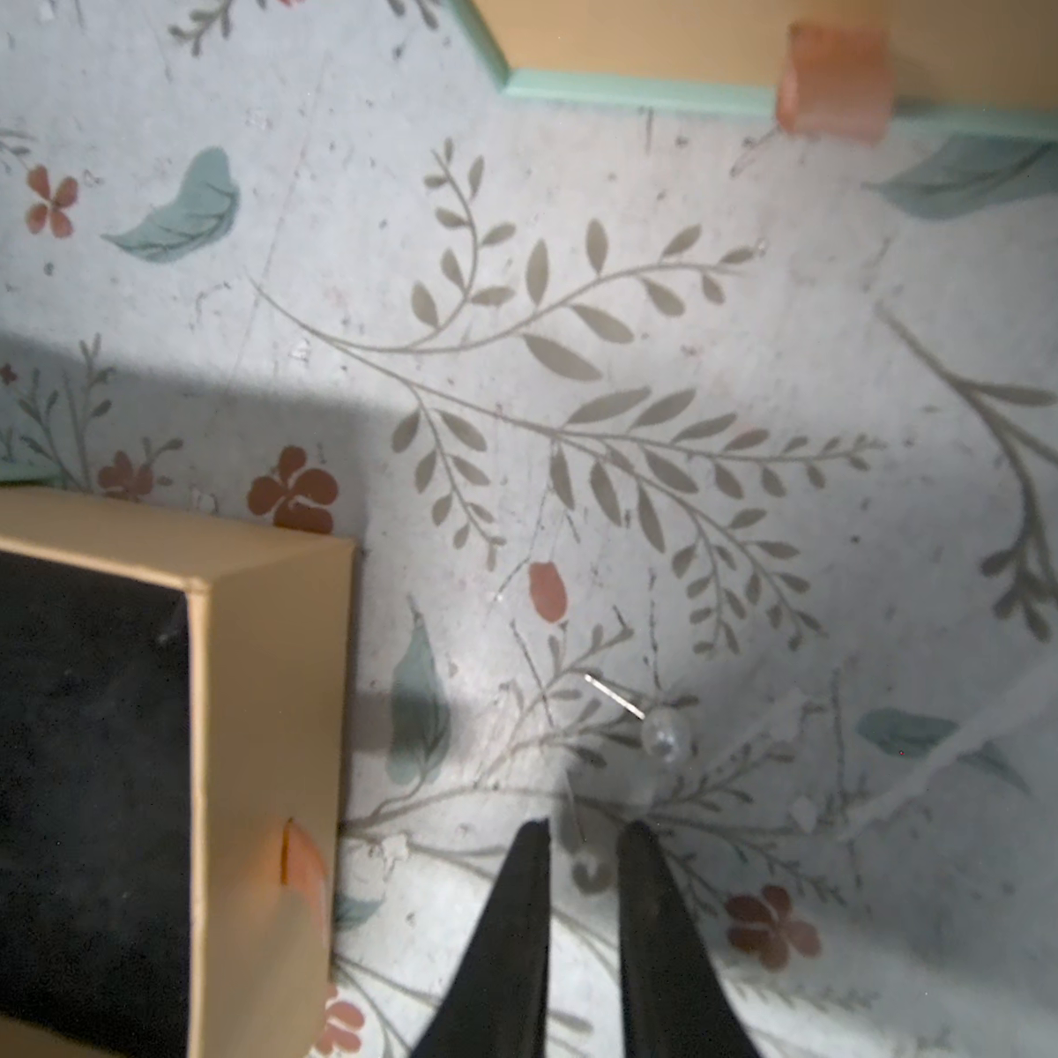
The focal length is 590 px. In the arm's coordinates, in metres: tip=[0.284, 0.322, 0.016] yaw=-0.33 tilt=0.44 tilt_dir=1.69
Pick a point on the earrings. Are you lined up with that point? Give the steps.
Earrings: at (585, 860)
Going straight down, the gripper lands at: (601, 835)
Offset right in the picture ≈ -0.003 m
Offset up in the picture ≈ -0.004 m
Picture right, in the arm's axes = (cos(yaw), sin(yaw)) = (cos(-0.33), sin(-0.33)) = (0.946, -0.324)
Picture up, in the arm's axes = (-sin(yaw), cos(yaw)) = (0.324, 0.946)
Move = offset right × picture right + offset up × picture up = -0.003 × (0.946, -0.324) + (-0.004) × (0.324, 0.946) = (-0.004, -0.003) m
Target = tip + move = (0.284, 0.322) + (-0.004, -0.003) = (0.280, 0.319) m
Length of the move = √((-0.004)² + (-0.003)²) = 0.005 m
Lined up (within 0.02 m)? 0.005 < 0.02, so yes
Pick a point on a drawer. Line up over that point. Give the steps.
Drawer: at (6, 734)
Going straight down, the gripper lands at: (601, 835)
Offset right in the picture ≈ -0.095 m
Offset up in the picture ≈ 0.016 m
Picture right, in the arm's axes = (cos(yaw), sin(yaw)) = (cos(-0.33), sin(-0.33)) = (0.946, -0.324)
Picture up, in the arm's axes = (-sin(yaw), cos(yaw)) = (0.324, 0.946)
Move = offset right × picture right + offset up × picture up = -0.095 × (0.946, -0.324) + 0.016 × (0.324, 0.946) = (-0.085, 0.046) m
Target = tip + move = (0.284, 0.322) + (-0.085, 0.046) = (0.199, 0.368) m
Length of the move = √((-0.085)² + 0.046²) = 0.097 m
Lined up already (within 0.02 m)? 0.097 ≥ 0.02, so no
